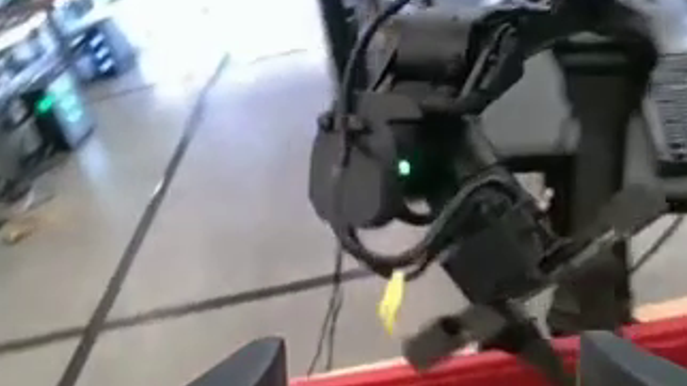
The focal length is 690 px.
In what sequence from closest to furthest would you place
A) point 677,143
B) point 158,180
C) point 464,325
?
1. point 464,325
2. point 677,143
3. point 158,180

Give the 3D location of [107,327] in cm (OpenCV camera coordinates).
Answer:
(-96.0, 55.2, 281.8)

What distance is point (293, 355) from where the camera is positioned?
7.761ft

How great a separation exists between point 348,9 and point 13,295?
273.5cm

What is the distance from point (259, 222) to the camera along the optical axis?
3317mm

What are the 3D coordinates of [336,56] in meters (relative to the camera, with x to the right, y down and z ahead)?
(-0.011, -0.228, 1.180)

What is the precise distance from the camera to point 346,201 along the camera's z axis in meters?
0.423

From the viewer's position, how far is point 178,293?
9.557 feet

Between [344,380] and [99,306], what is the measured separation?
263.9cm

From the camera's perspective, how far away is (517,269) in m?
0.401

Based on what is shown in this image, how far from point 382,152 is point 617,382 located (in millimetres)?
332

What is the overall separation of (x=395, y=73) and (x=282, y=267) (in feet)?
8.133

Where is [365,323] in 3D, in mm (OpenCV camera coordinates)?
(81, 458, 2398)

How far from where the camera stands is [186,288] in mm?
2934

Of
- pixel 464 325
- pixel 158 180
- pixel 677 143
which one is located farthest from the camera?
pixel 158 180

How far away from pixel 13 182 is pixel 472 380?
14.905ft

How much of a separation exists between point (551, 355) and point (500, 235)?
96 millimetres

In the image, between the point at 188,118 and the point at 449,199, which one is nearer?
the point at 449,199

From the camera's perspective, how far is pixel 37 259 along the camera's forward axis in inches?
139.80

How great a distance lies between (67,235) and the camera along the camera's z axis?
3698mm

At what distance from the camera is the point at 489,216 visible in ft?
1.334
